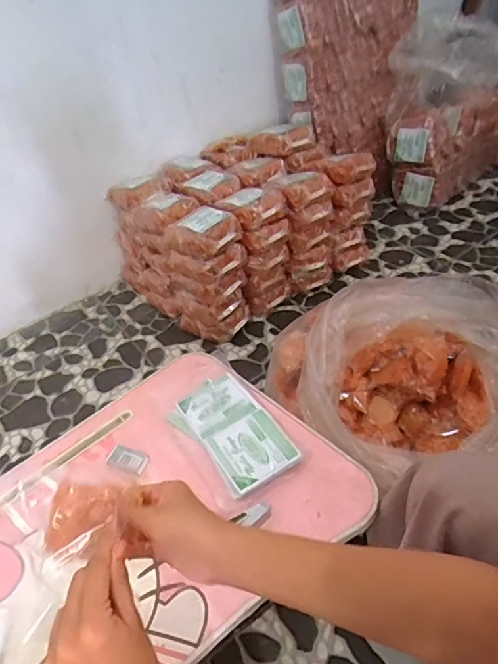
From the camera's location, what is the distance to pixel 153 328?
3.977 ft

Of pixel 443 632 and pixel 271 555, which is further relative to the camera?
pixel 271 555

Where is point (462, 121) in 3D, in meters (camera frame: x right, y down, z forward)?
(0.550, -0.544, 1.242)

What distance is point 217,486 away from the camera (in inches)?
23.27

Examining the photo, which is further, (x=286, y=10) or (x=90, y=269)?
(x=90, y=269)

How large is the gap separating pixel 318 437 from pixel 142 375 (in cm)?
58.6

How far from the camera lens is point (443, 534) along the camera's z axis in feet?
1.283

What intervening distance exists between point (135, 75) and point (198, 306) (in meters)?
0.540

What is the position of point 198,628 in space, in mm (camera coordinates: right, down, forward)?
(-52, 300, 488)

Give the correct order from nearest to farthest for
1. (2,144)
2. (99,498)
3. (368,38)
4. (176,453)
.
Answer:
(99,498) < (176,453) < (2,144) < (368,38)

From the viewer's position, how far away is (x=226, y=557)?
1.180 ft

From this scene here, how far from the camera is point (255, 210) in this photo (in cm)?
104.9

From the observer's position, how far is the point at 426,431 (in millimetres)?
773

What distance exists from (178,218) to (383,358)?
0.578 metres

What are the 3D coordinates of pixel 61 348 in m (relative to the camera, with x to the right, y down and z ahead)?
(-0.471, 0.040, 1.209)

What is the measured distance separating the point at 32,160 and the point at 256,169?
0.511 metres

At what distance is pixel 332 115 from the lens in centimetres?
124.9

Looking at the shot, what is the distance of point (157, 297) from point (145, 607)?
2.650ft

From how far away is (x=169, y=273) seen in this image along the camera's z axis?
3.702 feet

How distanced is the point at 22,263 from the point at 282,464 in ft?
3.027

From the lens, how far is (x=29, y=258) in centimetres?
120.5

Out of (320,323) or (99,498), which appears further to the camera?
(320,323)

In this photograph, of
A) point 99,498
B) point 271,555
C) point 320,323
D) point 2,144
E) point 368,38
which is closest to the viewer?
point 271,555
